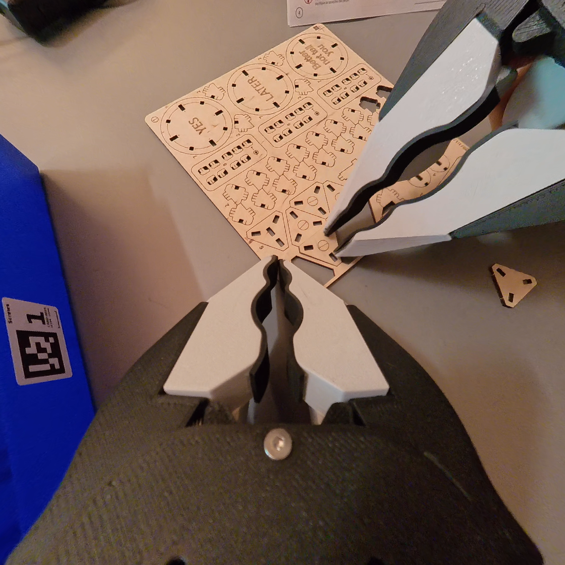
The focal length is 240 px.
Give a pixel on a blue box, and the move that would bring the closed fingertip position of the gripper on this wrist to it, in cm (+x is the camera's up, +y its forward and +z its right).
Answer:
(27,305), offset (-2.6, -3.7, -12.4)

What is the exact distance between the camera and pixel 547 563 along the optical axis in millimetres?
123

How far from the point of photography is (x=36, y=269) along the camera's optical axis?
0.130m

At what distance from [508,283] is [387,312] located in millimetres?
85

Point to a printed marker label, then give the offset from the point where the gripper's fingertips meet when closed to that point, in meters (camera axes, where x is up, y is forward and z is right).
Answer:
(38,340), offset (-0.043, -0.038, -0.118)

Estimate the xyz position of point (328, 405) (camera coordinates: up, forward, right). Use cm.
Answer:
(-3.6, 6.9, 1.3)

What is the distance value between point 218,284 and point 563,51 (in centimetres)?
17.1

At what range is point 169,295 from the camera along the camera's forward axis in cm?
15.2

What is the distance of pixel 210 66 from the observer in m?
0.200

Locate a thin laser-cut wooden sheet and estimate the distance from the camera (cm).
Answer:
[275, 146], 18.0 cm

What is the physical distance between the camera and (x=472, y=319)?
0.504ft

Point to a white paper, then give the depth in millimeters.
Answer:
(360, 9), 216 millimeters

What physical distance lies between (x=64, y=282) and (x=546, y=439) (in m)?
0.306

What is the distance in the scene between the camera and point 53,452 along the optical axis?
3.92 inches

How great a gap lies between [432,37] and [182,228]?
0.515 feet

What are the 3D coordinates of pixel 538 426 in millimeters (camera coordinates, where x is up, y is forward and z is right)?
(-84, 139, 149)

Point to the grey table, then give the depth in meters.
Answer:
(107, 91), 0.190 meters

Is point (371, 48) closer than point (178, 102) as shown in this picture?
No

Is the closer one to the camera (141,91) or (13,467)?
(13,467)

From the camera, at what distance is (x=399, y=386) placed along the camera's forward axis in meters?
0.066

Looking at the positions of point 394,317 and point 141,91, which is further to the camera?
point 141,91

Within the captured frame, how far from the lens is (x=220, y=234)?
0.163 meters
